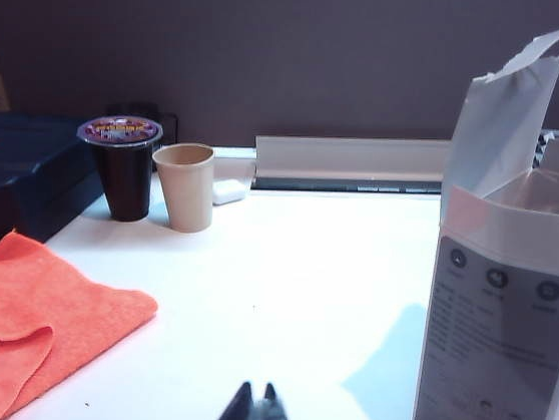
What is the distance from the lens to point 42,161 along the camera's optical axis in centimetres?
54.2

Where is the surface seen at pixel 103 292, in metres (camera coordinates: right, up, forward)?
(-0.167, -0.079, 0.443)

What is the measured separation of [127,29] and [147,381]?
0.557m

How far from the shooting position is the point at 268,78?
2.409 ft

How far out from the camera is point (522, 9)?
2.172 ft

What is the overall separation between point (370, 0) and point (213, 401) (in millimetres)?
589

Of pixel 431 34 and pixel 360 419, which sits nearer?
pixel 360 419

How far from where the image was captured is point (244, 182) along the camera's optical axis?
710 millimetres

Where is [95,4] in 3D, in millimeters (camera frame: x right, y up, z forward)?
(-274, 307, 703)

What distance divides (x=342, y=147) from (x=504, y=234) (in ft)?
1.765

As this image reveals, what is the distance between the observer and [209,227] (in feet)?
1.922

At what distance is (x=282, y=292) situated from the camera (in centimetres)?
46.2

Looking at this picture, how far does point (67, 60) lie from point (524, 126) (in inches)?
27.67

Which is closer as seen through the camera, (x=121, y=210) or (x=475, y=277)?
(x=475, y=277)

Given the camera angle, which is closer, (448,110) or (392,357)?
(392,357)

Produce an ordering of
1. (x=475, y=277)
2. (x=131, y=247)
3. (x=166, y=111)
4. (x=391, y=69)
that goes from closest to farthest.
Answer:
(x=475, y=277), (x=131, y=247), (x=391, y=69), (x=166, y=111)

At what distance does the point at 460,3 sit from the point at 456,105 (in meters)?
0.151

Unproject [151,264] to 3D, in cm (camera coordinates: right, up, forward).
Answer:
(-14.1, -6.0, 51.0)

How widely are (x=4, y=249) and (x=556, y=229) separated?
1.685 feet

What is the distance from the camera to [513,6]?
26.05 inches

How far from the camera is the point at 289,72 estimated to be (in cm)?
72.8

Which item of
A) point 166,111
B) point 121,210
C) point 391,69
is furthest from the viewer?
point 166,111

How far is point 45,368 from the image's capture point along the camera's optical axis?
0.358 metres
